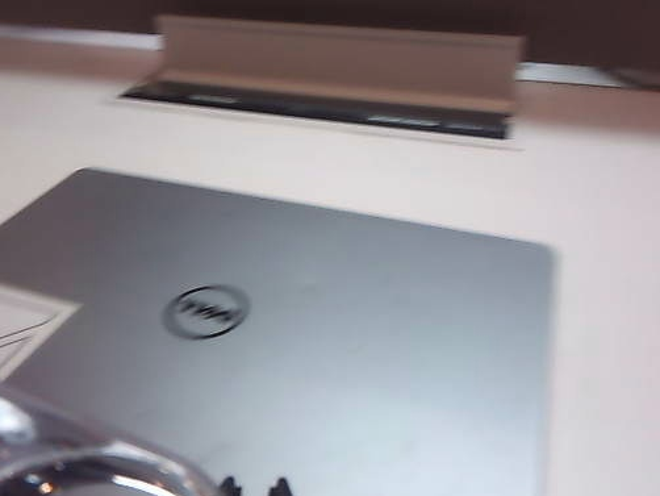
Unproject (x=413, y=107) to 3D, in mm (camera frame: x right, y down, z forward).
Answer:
(77, -130, 561)

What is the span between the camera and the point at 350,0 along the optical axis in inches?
23.09

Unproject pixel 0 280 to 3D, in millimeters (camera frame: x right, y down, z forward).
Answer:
(-179, 18, 321)

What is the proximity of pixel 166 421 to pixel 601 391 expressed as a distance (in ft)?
0.646

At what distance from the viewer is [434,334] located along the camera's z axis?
0.282 m

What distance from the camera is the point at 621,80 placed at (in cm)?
59.2

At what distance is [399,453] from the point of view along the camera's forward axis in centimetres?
23.0

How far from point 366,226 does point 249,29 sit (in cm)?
34.1

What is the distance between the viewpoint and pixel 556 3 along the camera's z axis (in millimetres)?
533

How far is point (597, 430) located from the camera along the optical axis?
262mm

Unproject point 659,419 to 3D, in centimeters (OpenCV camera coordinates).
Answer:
(14.5, 7.5, 26.6)

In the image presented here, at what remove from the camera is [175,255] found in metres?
0.337

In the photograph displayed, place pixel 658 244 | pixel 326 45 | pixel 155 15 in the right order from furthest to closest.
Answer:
pixel 155 15 → pixel 326 45 → pixel 658 244

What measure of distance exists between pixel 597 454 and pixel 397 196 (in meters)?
0.224

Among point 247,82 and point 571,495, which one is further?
point 247,82

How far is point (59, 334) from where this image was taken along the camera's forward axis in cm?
28.6

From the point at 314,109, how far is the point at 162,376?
356 mm

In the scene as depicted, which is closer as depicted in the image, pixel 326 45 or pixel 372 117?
pixel 372 117

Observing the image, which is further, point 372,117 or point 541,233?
point 372,117

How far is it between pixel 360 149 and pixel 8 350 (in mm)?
305

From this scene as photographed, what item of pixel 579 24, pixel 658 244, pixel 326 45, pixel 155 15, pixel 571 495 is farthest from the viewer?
pixel 155 15

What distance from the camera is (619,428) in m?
0.263

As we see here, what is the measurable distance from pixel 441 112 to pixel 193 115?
0.741 ft
